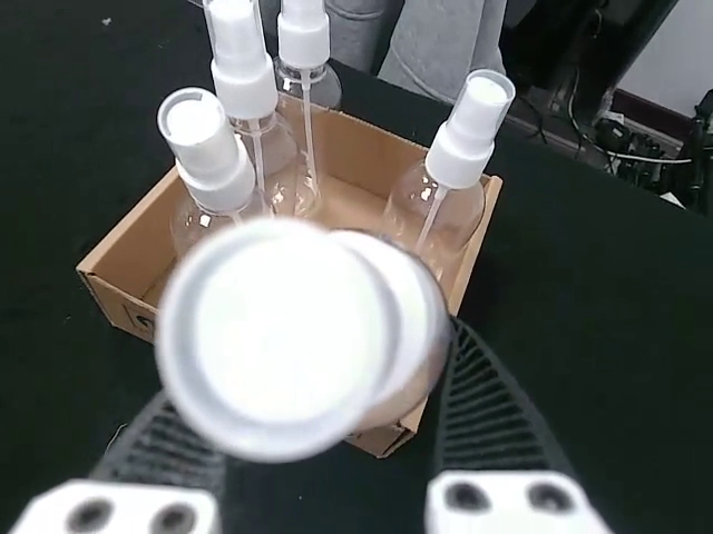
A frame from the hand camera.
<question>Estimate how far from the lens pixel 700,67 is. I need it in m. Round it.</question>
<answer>Somewhere near 1.10 m.</answer>
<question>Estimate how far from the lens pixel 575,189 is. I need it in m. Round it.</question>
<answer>Somewhere near 0.35 m.</answer>
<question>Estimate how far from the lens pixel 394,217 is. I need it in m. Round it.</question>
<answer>Somewhere near 0.23 m.</answer>
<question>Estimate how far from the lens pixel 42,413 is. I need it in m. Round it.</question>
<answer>Somewhere near 0.23 m.</answer>
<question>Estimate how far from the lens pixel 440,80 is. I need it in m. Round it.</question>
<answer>Somewhere near 0.50 m.</answer>
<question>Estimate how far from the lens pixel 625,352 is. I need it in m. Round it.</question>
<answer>Somewhere near 0.28 m.</answer>
